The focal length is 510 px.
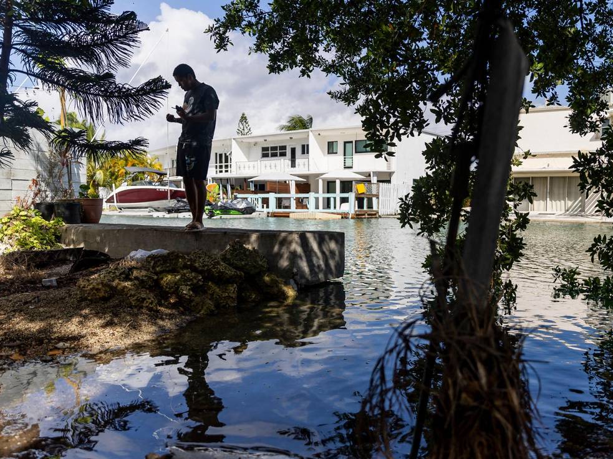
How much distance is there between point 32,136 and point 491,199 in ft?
38.5

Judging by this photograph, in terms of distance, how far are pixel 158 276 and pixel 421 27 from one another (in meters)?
3.90

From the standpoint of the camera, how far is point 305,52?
5.52 meters

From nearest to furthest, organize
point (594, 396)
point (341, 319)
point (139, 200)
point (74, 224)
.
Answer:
point (594, 396) < point (341, 319) < point (74, 224) < point (139, 200)

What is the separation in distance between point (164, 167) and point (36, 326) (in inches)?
2070

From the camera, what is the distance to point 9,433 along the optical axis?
2.75 meters

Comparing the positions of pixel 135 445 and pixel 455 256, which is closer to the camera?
pixel 455 256

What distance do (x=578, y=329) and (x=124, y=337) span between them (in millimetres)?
4372

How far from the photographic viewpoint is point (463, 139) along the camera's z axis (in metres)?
2.81

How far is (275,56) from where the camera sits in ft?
18.6

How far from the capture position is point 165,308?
5.60m

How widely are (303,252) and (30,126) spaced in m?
3.74

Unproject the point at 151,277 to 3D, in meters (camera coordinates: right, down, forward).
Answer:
(-1.78, 0.55, 5.92)

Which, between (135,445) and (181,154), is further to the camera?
(181,154)

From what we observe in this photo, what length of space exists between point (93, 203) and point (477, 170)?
11.0 m

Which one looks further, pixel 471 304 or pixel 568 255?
pixel 568 255

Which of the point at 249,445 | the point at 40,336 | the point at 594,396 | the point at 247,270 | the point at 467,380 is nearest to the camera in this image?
the point at 467,380

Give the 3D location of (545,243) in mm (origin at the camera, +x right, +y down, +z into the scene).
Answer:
(6661, 399, 14181)

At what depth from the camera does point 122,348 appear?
440cm

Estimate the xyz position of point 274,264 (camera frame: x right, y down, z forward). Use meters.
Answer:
(-0.44, 0.49, 7.16)

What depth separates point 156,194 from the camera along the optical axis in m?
31.4

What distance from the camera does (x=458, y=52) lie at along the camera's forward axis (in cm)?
445

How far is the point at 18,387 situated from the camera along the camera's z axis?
3.44 m
